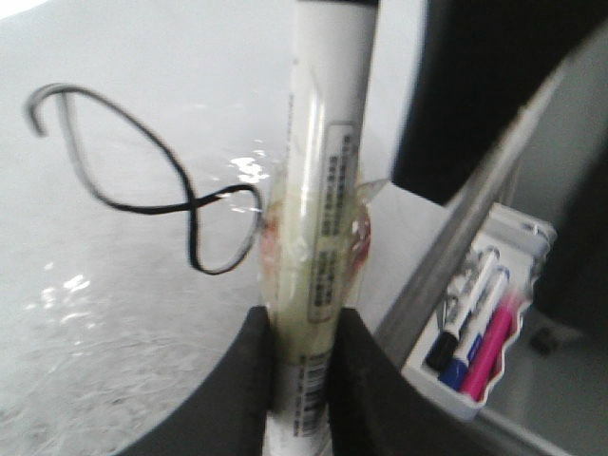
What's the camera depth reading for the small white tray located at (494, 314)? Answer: 42.5cm
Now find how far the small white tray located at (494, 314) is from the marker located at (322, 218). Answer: 38.9cm
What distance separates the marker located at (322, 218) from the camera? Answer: 8.7cm
